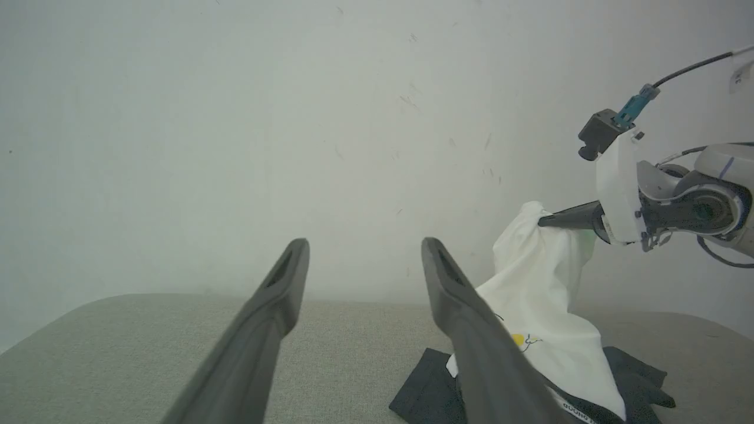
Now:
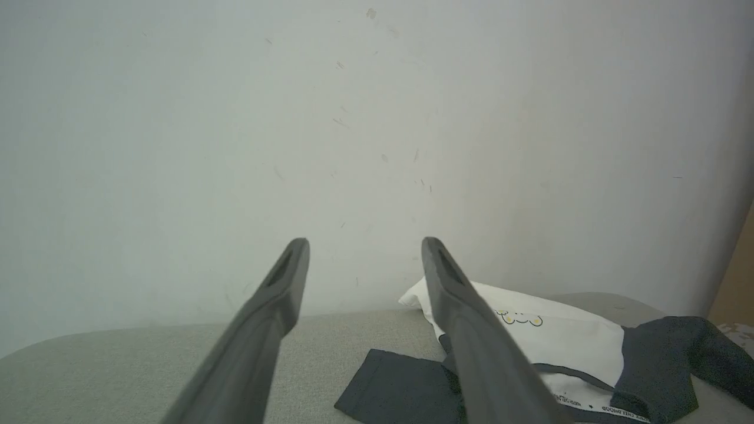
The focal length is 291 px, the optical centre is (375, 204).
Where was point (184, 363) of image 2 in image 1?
hidden
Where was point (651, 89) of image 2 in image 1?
out of view
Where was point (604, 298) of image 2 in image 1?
[691, 323]
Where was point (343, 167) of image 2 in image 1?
[404, 151]
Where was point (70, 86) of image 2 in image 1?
[145, 55]
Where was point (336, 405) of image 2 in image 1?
[390, 406]
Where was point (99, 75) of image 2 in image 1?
[173, 45]
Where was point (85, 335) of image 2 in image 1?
[148, 296]
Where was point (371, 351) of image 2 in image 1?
[427, 350]
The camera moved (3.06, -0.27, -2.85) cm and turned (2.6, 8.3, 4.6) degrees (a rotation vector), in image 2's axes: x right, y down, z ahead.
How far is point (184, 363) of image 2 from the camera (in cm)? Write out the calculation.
Same point in image 1: hidden, so can't triangulate
Estimated depth ~ 35.3 cm
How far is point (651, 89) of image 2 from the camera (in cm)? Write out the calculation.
Same point in image 1: out of view, so can't triangulate
Estimated depth ~ 61.3 cm
